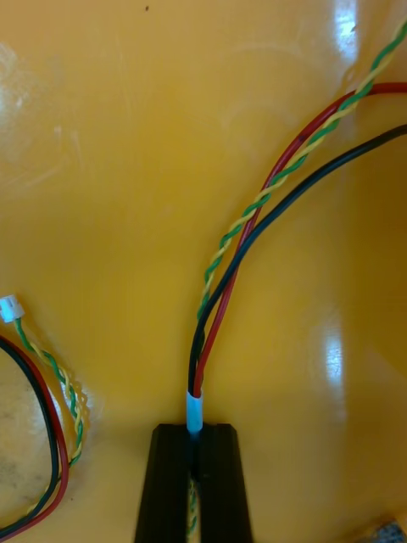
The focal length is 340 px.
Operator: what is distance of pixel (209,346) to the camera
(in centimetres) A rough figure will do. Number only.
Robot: 9
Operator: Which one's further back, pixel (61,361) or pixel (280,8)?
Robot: pixel (61,361)
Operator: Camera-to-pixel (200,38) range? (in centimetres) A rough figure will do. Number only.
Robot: 6
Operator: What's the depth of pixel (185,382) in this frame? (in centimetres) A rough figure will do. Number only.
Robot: 9
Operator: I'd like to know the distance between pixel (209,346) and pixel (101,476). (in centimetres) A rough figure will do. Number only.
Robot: 6
